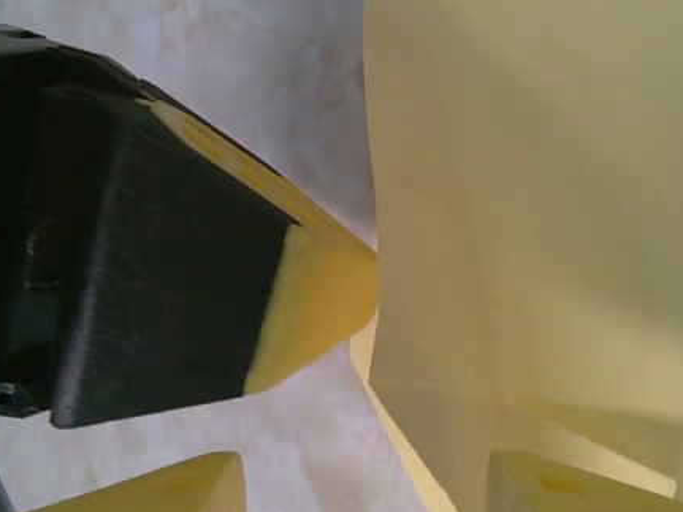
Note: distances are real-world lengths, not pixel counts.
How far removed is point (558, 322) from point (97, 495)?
10.9 centimetres

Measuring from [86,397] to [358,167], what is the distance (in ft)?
0.348

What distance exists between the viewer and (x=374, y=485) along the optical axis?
180mm

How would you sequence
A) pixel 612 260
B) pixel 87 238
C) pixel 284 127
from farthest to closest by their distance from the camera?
pixel 284 127, pixel 612 260, pixel 87 238

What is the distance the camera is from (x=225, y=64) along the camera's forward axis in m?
0.229

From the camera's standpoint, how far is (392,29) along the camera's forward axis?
182mm

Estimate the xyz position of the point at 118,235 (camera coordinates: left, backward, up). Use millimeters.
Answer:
(37, -104, 3)

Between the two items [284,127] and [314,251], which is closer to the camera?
[314,251]

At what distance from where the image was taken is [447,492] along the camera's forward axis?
16.5 centimetres

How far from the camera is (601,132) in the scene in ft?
0.468

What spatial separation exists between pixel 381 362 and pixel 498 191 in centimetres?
5.9

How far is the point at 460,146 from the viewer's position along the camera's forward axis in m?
0.166

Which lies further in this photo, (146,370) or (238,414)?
(238,414)

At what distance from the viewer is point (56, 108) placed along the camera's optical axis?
106 mm

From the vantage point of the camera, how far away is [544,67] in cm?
15.2

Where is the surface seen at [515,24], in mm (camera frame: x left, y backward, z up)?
(-45, -157, 59)

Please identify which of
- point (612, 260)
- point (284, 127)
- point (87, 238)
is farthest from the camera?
point (284, 127)

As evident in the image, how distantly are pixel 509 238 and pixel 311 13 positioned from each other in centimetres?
10.2

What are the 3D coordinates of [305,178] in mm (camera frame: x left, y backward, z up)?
(12, -201, 25)

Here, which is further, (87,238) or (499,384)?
(499,384)

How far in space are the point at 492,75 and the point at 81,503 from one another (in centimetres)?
13.5

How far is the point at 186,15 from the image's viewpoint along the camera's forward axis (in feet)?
0.804
